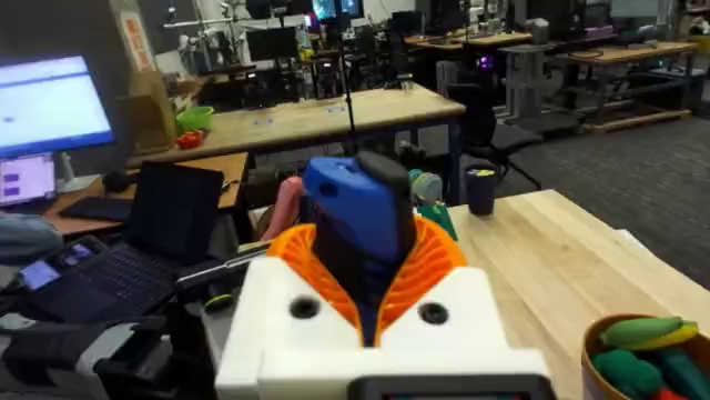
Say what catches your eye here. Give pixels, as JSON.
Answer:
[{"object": "screwdriver", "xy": [361, 217]}, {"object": "bucket", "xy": [650, 356]}]

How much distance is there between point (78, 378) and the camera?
34.3cm
